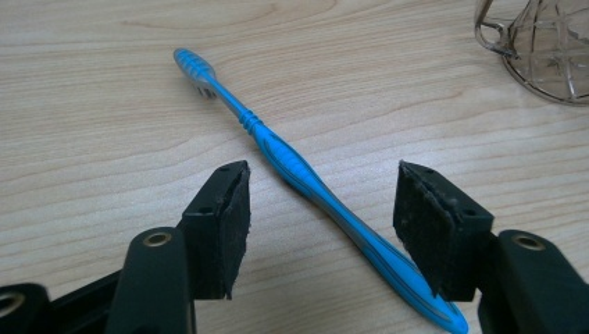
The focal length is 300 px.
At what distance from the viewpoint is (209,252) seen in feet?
0.238

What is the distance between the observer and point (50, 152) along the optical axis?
149mm

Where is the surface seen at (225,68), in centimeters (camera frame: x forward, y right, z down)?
(17.7, -4.1, -5.8)

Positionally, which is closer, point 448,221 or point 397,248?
point 448,221

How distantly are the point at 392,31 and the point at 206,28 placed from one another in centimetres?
12.1

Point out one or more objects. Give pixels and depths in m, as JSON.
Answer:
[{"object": "blue toothbrush", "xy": [299, 170], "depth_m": 0.138}]

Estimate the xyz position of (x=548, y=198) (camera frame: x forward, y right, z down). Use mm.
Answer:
(148, 126, 15)

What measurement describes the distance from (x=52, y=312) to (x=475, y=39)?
0.243 meters

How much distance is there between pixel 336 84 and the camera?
175mm

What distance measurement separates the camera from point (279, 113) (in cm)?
16.4

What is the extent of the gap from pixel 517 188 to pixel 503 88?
6.6cm

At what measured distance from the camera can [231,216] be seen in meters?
0.081

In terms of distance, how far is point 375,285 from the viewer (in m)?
0.127

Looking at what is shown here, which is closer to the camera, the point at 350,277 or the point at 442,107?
the point at 350,277

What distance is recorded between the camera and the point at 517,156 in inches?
6.23

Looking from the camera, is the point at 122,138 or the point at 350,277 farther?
the point at 122,138

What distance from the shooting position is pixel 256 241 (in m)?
0.134

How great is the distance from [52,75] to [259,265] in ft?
0.523
